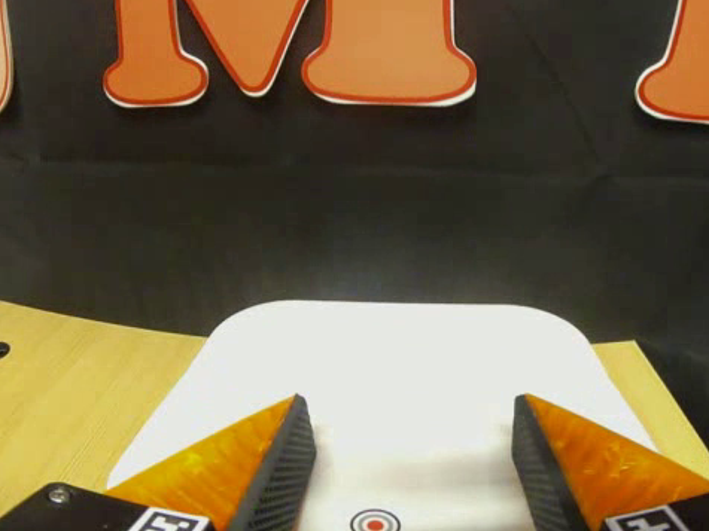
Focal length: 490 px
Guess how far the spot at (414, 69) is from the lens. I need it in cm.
It's 34.1 centimetres away.
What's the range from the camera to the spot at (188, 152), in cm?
Close to 41.9 centimetres.
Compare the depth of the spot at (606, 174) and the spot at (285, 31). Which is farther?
Farther: the spot at (606, 174)
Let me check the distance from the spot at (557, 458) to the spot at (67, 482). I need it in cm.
I get 48.8 centimetres.
